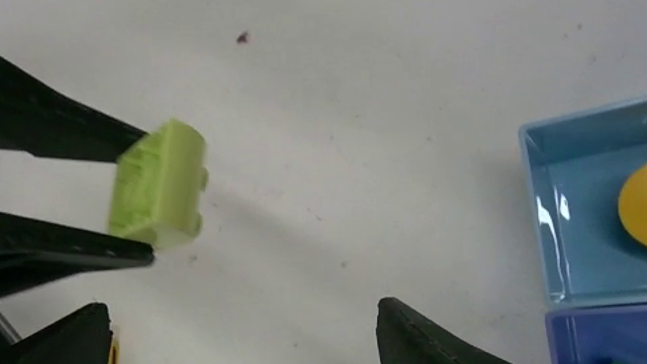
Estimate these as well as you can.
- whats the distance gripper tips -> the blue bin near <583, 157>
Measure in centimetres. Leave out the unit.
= 20.3
